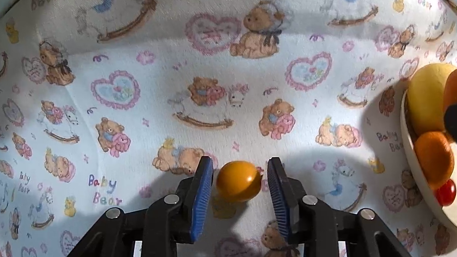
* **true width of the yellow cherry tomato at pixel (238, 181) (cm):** 2.7
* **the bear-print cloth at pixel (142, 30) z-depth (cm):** 8.6
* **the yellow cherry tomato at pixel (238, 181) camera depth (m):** 0.109
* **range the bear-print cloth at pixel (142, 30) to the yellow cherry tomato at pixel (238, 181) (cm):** 9.7
